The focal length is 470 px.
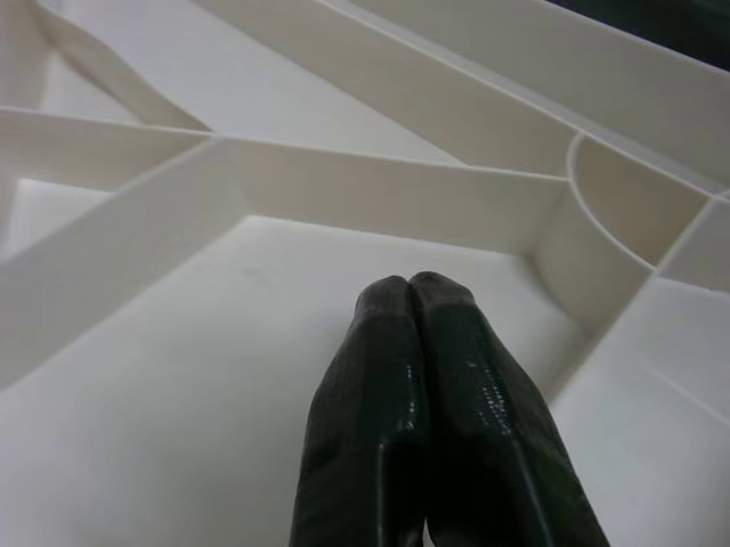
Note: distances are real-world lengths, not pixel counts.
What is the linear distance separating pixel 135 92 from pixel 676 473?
21.6cm

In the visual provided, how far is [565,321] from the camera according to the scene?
13.5 centimetres

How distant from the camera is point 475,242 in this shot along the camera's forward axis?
0.147m

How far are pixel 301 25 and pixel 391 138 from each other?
0.239ft

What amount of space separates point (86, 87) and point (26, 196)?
2.48 inches

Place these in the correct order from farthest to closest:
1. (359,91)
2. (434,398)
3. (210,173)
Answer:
(359,91) → (210,173) → (434,398)

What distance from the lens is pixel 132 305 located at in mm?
131

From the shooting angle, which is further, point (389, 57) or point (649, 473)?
point (389, 57)

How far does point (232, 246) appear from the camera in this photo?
14.5 cm

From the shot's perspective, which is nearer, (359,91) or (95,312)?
(95,312)

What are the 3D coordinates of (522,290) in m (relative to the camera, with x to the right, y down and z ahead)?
(0.046, 0.006, 0.140)

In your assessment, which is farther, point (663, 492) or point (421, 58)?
point (421, 58)

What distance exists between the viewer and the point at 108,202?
4.96 inches

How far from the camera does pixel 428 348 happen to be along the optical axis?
0.218 ft

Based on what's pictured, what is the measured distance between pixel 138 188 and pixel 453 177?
0.092 metres

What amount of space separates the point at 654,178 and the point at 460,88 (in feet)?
0.229

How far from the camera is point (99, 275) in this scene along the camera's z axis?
0.410 feet

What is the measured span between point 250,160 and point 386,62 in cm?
7.6

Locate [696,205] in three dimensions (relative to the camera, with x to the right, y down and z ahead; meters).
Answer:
(0.093, -0.018, 0.131)

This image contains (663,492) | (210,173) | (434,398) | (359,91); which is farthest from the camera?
(359,91)

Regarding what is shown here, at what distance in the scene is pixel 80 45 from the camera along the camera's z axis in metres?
0.194

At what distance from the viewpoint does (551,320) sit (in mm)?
135

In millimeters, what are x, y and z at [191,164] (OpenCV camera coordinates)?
(-54, -31, 135)
